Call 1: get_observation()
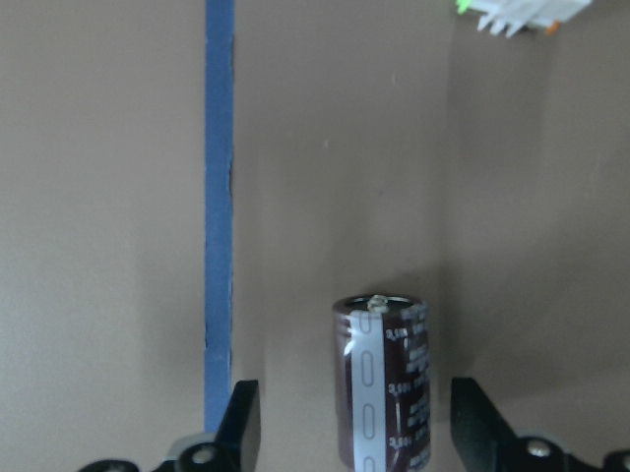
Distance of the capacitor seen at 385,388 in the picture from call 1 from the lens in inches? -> 5.3 inches
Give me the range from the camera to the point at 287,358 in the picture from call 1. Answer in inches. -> 6.5 inches
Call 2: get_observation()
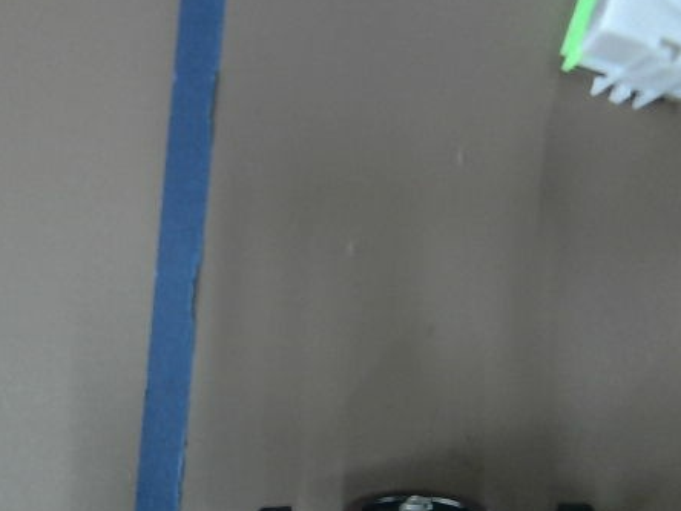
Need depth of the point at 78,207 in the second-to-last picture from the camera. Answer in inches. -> 6.5 inches
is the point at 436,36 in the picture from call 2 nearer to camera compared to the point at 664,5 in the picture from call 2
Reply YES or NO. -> NO
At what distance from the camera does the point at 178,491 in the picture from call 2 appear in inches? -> 6.2 inches
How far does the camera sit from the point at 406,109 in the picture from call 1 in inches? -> 6.1 inches
